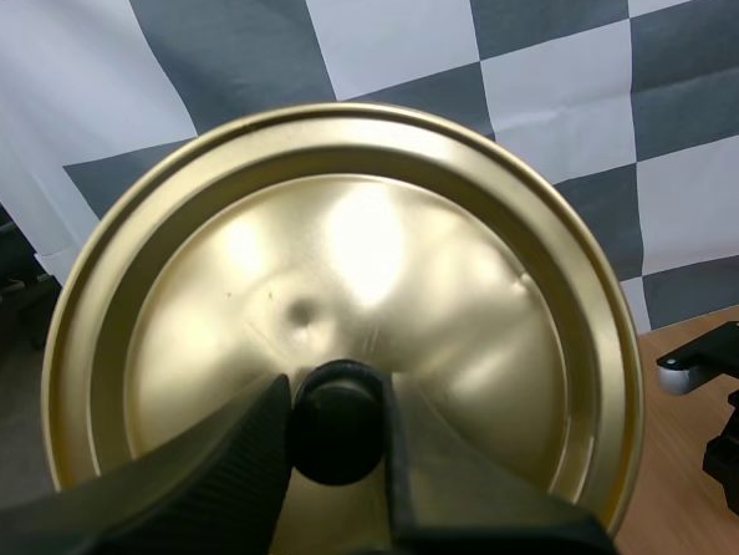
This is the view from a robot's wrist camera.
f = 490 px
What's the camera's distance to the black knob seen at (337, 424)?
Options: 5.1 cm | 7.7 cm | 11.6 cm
11.6 cm
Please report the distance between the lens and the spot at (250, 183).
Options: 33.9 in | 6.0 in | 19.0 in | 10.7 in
6.0 in
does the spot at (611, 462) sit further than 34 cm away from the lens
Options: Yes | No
No
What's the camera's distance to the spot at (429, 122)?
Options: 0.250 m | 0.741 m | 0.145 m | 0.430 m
0.145 m
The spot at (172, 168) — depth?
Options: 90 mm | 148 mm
148 mm
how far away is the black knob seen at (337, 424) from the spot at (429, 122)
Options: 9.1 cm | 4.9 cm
9.1 cm
